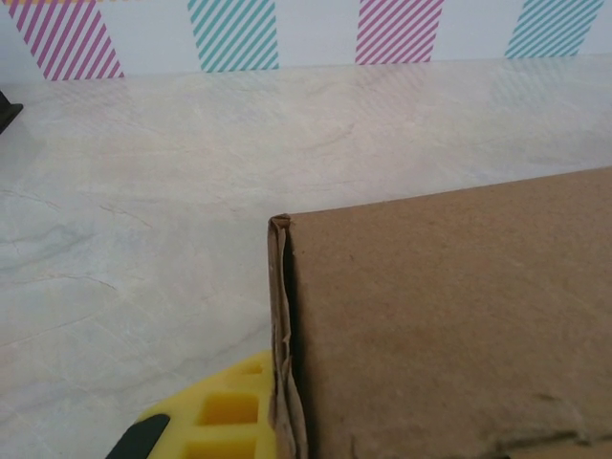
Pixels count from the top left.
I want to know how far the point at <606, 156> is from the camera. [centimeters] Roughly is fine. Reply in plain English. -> The depth of the point at <606, 156> is 32 cm.
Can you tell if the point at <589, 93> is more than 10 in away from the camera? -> Yes
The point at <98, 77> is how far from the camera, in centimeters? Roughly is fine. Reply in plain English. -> Along the camera's viewing axis, the point at <98, 77> is 42 cm out.
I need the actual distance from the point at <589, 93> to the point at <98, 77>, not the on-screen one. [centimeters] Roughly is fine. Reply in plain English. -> The 3D distance between the point at <589, 93> and the point at <98, 77> comes to 53 cm.
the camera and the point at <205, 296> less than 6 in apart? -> No
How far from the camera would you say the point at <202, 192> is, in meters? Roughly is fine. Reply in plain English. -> The distance between the lens and the point at <202, 192> is 0.30 m.
